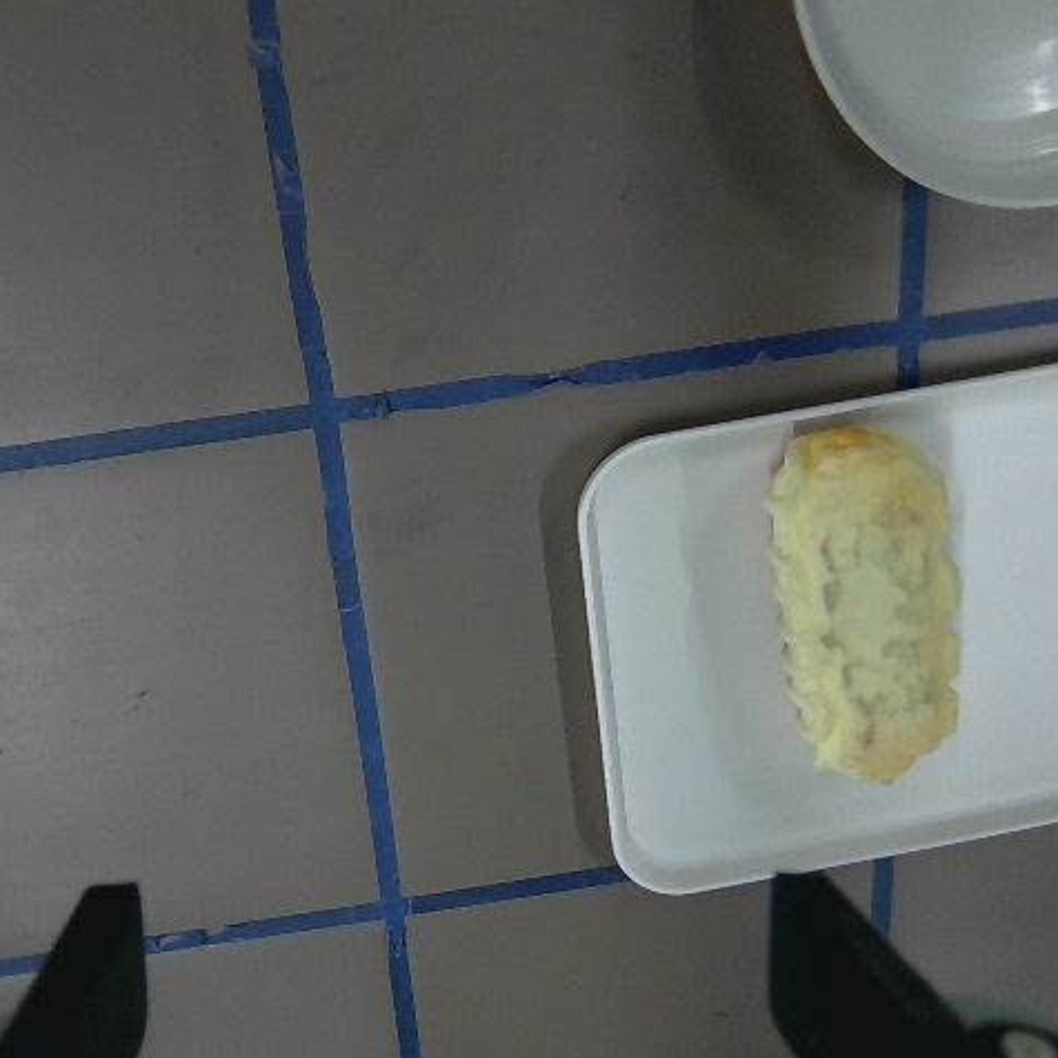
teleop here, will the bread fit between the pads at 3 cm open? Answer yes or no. No
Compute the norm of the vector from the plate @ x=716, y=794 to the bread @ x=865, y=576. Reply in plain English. Between the plate @ x=716, y=794 and the bread @ x=865, y=576, the distance is 13.3 cm.
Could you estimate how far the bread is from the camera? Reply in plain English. Judging by eye, the bread is 39.9 cm from the camera.
